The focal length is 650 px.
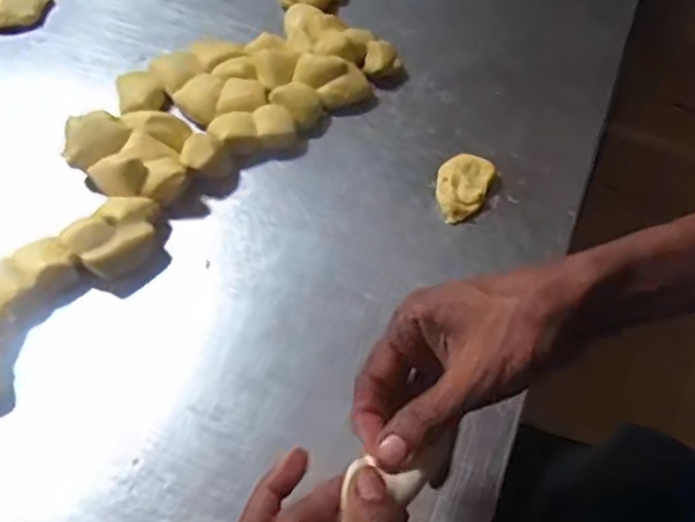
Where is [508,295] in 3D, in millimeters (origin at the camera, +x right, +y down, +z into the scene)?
(83, 18, 329)

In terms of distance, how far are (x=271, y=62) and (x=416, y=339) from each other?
1.237ft

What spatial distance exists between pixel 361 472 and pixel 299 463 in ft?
0.16

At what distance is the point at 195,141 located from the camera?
0.58 metres

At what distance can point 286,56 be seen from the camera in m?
0.63

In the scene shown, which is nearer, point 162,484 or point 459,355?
point 459,355

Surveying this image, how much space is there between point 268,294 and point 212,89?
0.711ft

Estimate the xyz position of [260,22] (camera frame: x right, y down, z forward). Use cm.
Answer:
(-9.4, -26.3, 71.8)

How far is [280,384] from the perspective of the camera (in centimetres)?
49.8

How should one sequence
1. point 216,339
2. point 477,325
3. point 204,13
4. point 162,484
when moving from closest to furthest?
1. point 477,325
2. point 162,484
3. point 216,339
4. point 204,13

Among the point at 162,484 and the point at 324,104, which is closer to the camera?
the point at 162,484

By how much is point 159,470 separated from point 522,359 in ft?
0.88

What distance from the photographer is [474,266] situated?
539 mm

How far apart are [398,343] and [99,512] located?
23.7 cm

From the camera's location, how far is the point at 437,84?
644mm

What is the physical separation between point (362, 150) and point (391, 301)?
0.532 ft

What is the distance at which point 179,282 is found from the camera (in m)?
0.55

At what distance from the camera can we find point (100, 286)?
21.76 inches

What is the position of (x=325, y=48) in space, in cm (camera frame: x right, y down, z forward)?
(-2.1, -20.7, 63.0)

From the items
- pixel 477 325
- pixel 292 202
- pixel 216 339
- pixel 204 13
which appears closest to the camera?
pixel 477 325

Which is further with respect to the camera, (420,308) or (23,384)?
(23,384)

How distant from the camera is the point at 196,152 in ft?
1.90

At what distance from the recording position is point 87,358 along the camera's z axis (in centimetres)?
52.6
